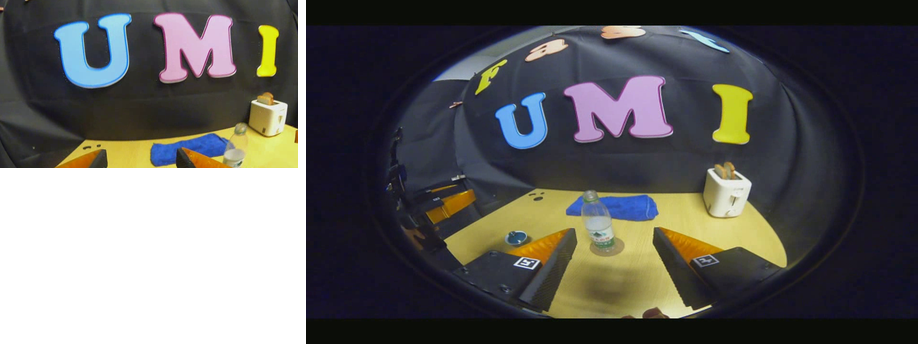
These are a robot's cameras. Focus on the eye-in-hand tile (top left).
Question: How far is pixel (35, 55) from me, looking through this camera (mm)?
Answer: 518 millimetres

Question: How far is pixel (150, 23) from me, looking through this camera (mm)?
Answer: 516 millimetres

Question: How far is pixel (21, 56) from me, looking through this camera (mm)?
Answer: 511 millimetres

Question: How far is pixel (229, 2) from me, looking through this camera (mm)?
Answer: 486 millimetres

